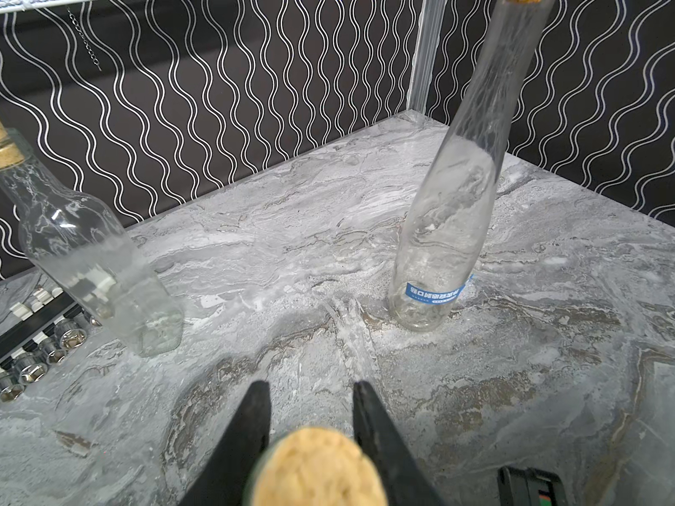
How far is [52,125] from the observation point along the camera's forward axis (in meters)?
0.372

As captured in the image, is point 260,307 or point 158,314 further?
point 260,307

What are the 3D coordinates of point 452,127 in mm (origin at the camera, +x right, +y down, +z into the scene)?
(84, -88, 214)

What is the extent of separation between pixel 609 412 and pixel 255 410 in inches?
15.53

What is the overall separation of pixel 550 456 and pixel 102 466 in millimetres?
431

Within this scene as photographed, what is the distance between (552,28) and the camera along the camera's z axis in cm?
52.2

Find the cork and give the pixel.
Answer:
[318,468]

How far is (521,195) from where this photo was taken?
536 millimetres

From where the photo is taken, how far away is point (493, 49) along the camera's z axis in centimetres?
17.5

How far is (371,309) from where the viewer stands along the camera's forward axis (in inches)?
15.24

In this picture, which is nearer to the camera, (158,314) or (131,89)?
(158,314)

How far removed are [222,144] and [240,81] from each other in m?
0.115

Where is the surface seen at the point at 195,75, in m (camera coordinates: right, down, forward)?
(-0.241, -0.282, 0.450)

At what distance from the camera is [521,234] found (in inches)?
18.71

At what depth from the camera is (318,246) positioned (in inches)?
17.97

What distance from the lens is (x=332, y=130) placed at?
0.688 meters

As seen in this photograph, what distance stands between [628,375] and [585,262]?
0.508 feet

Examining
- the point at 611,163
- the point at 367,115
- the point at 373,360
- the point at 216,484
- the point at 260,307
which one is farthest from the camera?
the point at 367,115
